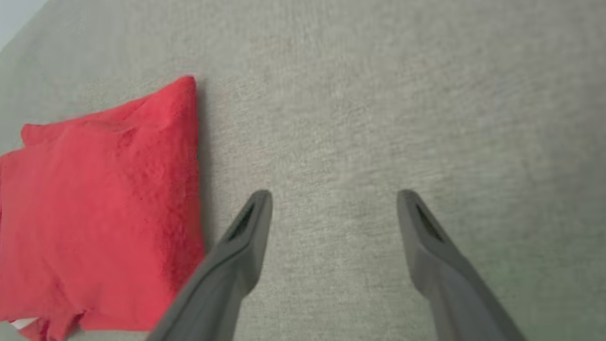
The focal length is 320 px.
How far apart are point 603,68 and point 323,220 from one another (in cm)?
12.8

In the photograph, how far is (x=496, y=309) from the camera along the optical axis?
0.062m

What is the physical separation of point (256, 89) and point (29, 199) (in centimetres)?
17.7

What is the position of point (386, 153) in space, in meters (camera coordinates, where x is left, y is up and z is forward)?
(-0.038, 0.008, 0.141)

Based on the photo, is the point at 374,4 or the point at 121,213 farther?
the point at 121,213

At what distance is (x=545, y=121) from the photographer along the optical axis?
4.40 inches

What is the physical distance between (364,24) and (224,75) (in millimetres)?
90

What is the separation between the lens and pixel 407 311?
0.427 ft

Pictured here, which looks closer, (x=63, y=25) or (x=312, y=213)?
(x=312, y=213)

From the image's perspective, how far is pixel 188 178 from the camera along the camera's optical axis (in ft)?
0.604

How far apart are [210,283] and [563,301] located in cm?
12.2

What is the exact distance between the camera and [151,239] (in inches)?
6.67

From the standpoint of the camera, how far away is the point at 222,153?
18.9 centimetres

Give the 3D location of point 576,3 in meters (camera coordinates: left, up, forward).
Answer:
(-0.106, 0.065, 0.112)

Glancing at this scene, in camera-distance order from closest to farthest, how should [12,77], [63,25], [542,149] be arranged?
[542,149] < [63,25] < [12,77]

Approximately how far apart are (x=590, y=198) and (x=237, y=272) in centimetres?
12.3

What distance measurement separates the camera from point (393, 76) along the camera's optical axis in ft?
0.472

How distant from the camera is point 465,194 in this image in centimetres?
12.3

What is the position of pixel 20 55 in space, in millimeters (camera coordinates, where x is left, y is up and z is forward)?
(384, 156, 447)

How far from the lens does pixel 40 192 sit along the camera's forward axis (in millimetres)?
211

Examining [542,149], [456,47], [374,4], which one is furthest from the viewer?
[374,4]

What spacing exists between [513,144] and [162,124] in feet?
0.578
